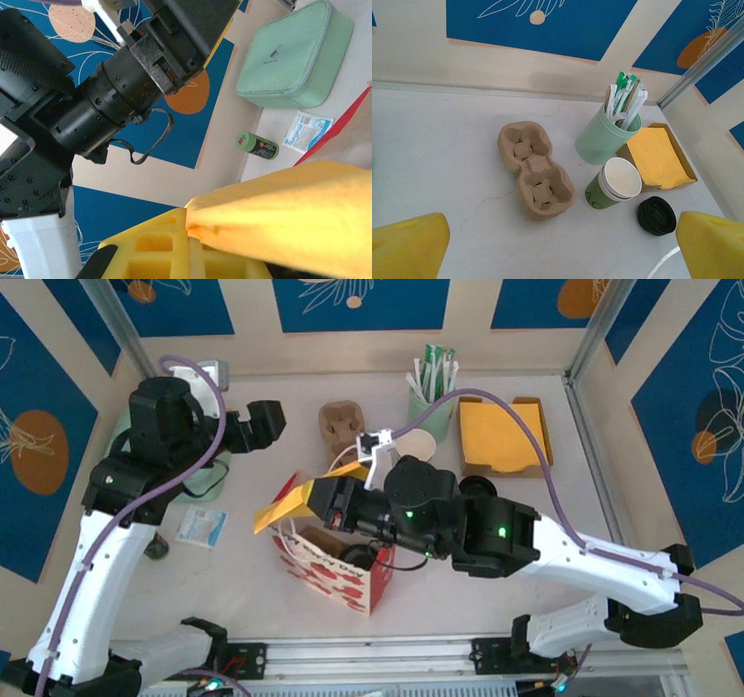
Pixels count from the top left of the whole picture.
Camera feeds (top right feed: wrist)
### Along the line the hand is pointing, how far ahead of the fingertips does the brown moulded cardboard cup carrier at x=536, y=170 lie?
For the fingertips to be even with the brown moulded cardboard cup carrier at x=536, y=170, the arm must advance 31.7 centimeters.

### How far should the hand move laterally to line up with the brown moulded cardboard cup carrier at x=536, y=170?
To line the gripper up with the brown moulded cardboard cup carrier at x=536, y=170, it needs to move 4.7 centimeters to the left.

